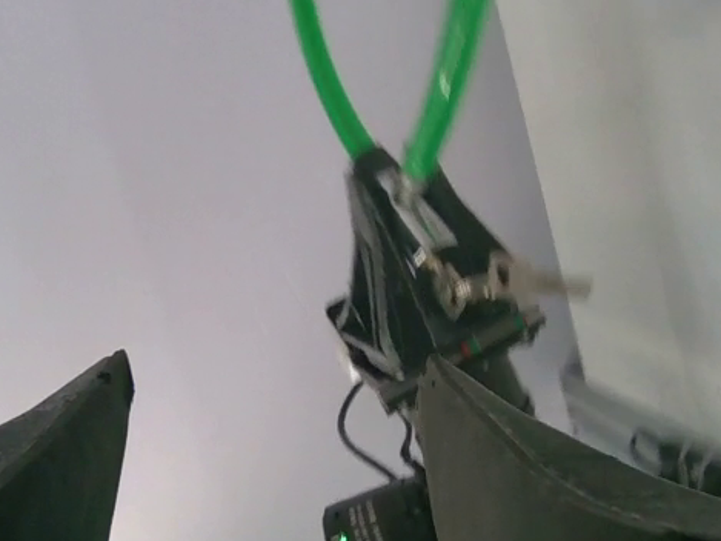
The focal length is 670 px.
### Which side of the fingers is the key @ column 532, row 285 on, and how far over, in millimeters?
106mm right

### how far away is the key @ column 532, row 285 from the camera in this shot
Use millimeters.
276mm

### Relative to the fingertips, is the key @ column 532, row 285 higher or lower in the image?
higher

